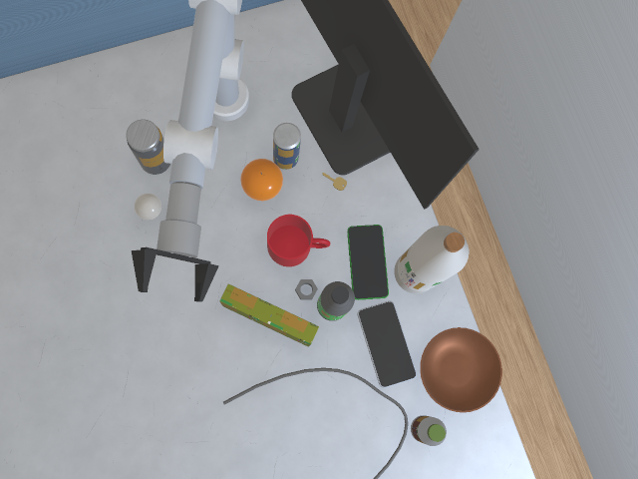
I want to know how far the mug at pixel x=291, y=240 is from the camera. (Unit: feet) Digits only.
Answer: 4.6
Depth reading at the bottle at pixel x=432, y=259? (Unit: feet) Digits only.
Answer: 3.8
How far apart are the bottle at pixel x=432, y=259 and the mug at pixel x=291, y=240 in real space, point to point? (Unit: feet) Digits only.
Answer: 1.1
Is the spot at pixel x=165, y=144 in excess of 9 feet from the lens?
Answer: no
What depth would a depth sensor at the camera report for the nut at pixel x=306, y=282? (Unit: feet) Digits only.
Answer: 4.5
